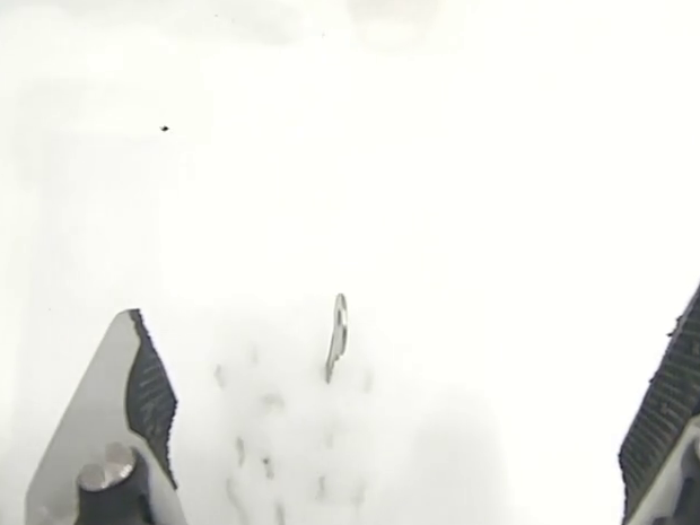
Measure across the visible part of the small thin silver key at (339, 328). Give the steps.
True span ≈ 2.9 cm
Edge pixels: (332, 376), (344, 295)
Span in the image = √((344 − 332)² + (376 − 295)²) = 82 px
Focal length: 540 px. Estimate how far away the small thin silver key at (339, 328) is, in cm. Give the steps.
Depth = focal length × true span / span in the image = 540 × 2.9 / 82 = 19.1 cm
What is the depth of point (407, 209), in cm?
21.6
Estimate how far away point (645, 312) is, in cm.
23.2
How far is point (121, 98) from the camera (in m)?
0.198
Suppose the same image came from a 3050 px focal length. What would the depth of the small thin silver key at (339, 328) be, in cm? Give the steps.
Depth = focal length × true span / span in the image = 3050 × 2.9 / 82 = 107.9 cm
